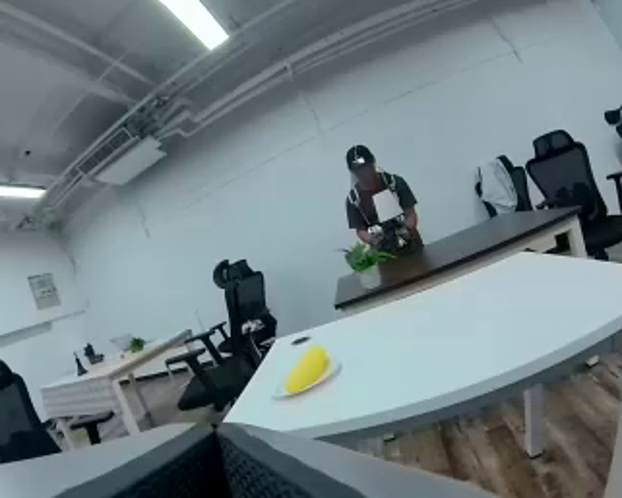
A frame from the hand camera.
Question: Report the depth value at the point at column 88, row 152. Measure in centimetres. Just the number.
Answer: 266

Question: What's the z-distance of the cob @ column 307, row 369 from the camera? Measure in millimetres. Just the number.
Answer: 618

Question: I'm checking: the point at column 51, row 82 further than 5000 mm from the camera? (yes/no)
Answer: No

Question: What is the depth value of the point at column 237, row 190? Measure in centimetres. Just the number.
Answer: 361

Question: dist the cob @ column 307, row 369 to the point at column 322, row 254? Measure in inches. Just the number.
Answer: 112

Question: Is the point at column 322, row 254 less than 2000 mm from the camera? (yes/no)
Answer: No

